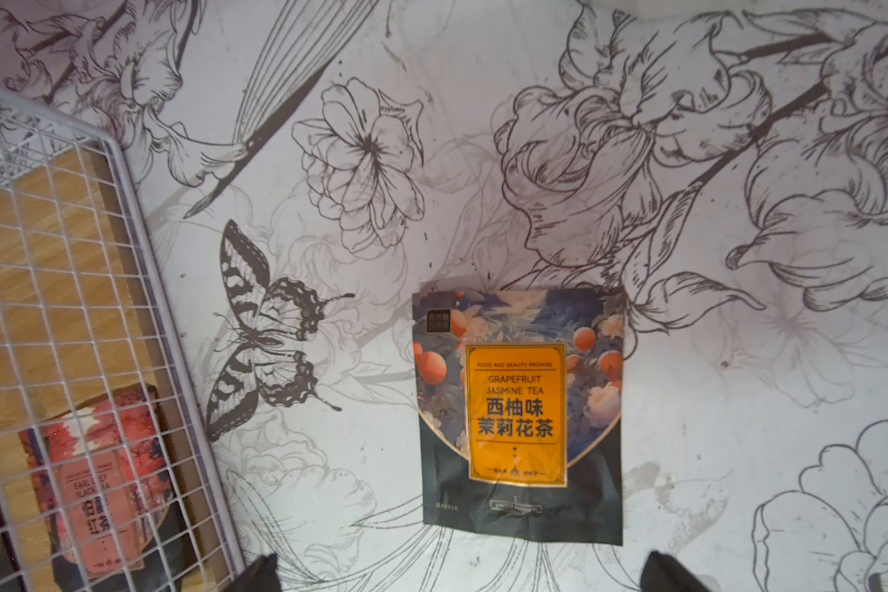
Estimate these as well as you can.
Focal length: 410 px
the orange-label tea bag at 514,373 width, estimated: 1.5 in
